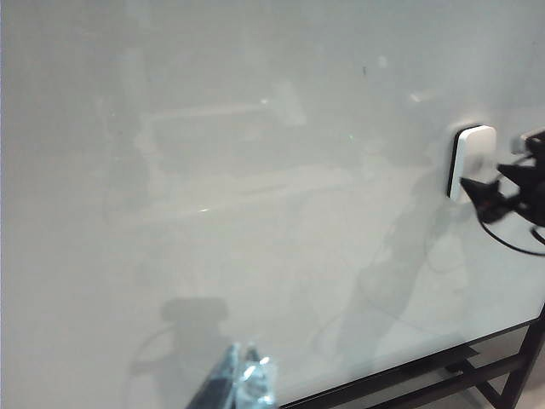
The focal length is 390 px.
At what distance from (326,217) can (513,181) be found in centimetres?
27.6

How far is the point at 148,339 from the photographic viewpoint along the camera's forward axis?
579 millimetres

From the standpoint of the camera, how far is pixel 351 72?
0.498 meters

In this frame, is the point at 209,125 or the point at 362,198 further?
the point at 362,198

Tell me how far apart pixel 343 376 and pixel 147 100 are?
62.6 centimetres

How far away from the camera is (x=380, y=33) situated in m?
0.489

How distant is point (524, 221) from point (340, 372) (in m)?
0.458

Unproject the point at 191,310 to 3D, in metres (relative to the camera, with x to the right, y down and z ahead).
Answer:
(-0.133, 0.158, 0.581)

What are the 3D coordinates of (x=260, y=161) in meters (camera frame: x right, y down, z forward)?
(-0.026, -0.058, 0.512)

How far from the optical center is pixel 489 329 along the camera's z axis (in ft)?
2.813

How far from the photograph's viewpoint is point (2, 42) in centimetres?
37.1

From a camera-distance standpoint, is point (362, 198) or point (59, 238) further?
point (362, 198)

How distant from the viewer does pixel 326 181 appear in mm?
559

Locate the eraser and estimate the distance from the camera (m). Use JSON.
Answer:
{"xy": [473, 158], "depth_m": 0.619}

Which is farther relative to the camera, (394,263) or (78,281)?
(394,263)

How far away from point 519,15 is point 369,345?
0.600m

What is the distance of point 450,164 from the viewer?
61.8cm

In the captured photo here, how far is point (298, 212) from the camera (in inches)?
22.29
